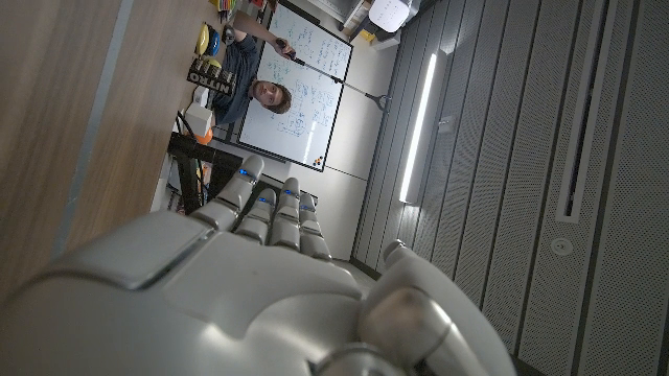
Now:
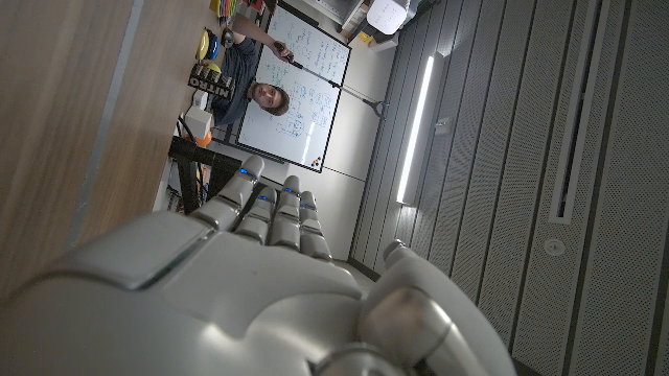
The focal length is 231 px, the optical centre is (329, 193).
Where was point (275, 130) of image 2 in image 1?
[276, 129]
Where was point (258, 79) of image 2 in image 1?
[259, 78]
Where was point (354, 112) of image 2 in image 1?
[356, 111]
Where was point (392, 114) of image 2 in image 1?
[394, 114]
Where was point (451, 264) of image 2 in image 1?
[455, 263]
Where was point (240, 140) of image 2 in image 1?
[242, 139]
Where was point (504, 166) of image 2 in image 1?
[509, 164]
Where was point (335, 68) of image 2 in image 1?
[336, 66]
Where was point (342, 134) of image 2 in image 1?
[344, 133]
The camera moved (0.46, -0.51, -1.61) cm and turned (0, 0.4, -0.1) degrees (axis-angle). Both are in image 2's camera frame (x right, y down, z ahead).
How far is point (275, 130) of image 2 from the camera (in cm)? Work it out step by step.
Match in image 1: (276, 129)
Lens distortion: small
Without the rotation = (276, 129) rotated by (0, -0.4, 0.1) degrees = (274, 129)
Parallax in x = 274 − 275 = -1 px, too small to triangulate
Depth by eye ≈ 203.2 cm
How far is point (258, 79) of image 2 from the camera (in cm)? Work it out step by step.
Match in image 1: (259, 78)
Lens distortion: small, but non-square pixels can throw off triangulation
Depth by eye ≈ 195.8 cm
